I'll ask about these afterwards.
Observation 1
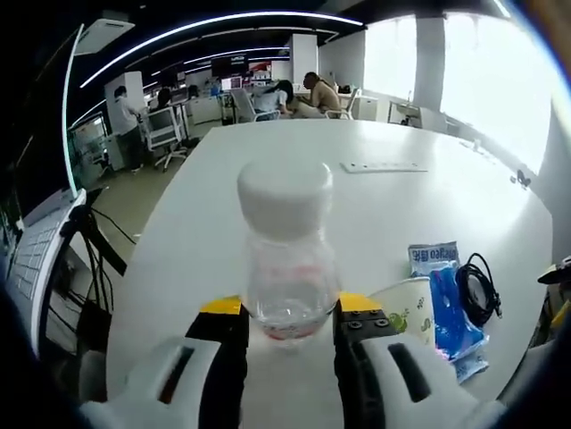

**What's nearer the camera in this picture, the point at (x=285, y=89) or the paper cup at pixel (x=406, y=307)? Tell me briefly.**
The paper cup at pixel (x=406, y=307) is nearer the lens.

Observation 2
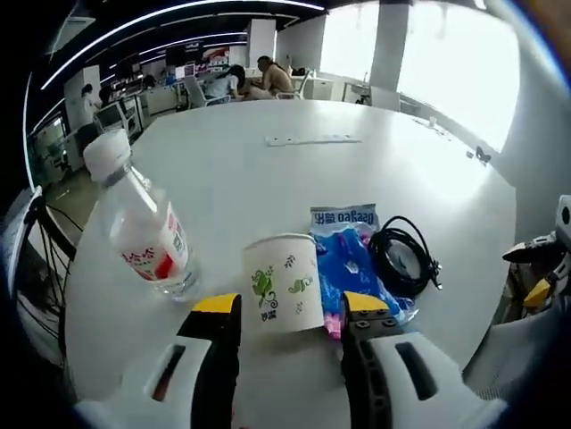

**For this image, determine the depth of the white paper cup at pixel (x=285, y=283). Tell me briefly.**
It's 13.7 centimeters away.

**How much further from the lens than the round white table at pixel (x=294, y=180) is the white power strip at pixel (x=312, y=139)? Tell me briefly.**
Depth difference is 14.2 centimeters.

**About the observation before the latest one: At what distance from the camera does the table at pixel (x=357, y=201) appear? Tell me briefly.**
33.4 centimeters, roughly.

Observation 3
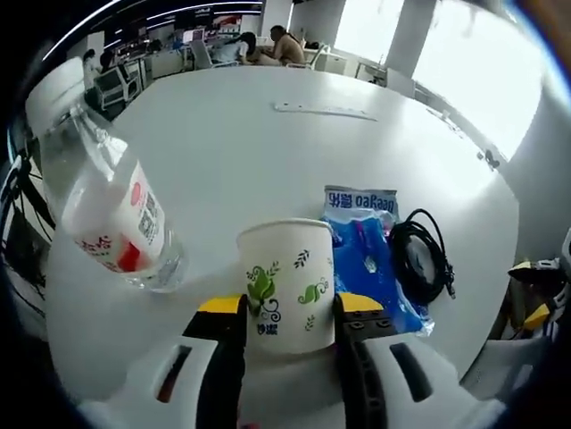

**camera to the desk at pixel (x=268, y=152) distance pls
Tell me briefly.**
26.0 centimeters from the camera.

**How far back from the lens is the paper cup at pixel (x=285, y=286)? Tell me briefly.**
It's 9.4 centimeters away.

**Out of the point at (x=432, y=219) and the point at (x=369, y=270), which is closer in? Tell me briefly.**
The point at (x=369, y=270).

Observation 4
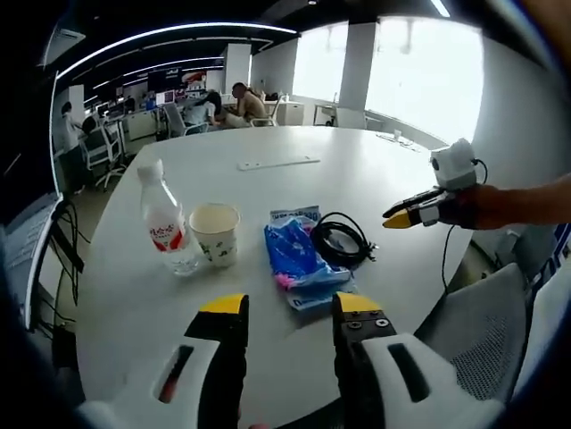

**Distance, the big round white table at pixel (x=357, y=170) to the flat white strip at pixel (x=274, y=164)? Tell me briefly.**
They're about 29.9 centimeters apart.

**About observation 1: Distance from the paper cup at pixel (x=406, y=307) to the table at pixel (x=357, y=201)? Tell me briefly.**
The distance is about 23.5 centimeters.

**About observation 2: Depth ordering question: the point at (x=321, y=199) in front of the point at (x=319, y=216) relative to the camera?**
no

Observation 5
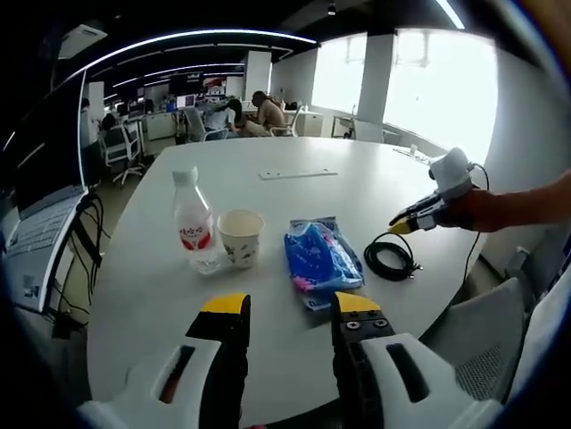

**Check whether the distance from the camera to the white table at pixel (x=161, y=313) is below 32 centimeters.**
yes

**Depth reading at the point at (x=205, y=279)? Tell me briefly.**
Close to 27.0 centimeters.

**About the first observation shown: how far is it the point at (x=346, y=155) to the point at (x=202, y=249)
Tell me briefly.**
It's about 43.5 centimeters.

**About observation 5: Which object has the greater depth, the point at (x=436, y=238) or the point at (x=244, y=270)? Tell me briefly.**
I think the point at (x=436, y=238).

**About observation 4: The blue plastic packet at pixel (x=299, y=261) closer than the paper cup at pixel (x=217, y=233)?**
no

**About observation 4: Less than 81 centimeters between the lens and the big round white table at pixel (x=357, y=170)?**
yes

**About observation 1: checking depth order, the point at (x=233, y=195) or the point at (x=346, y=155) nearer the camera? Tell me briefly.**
Going with the point at (x=233, y=195).

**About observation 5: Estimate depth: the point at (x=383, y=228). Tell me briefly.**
Its depth is about 42.8 centimeters.

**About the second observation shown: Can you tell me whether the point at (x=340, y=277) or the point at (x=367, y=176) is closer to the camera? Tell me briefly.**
The point at (x=340, y=277).

